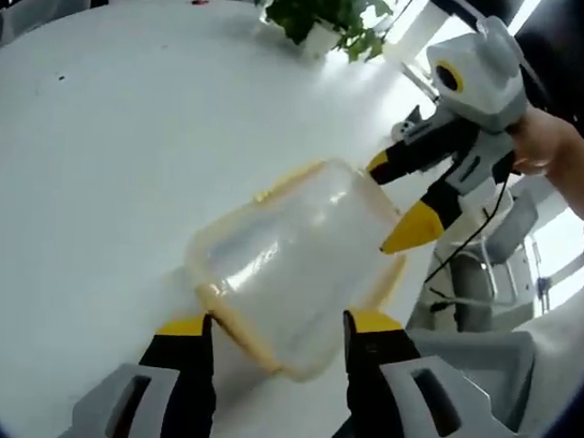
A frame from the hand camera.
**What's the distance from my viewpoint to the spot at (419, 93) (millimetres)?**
Approximately 1132 millimetres

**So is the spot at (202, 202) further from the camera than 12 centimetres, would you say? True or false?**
True

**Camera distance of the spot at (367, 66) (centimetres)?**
Approximately 80.5 centimetres

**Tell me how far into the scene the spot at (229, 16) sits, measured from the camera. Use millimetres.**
Approximately 497 millimetres

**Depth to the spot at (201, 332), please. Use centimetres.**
Approximately 8.2 centimetres

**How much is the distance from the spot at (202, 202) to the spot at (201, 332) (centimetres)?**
Approximately 14.3 centimetres

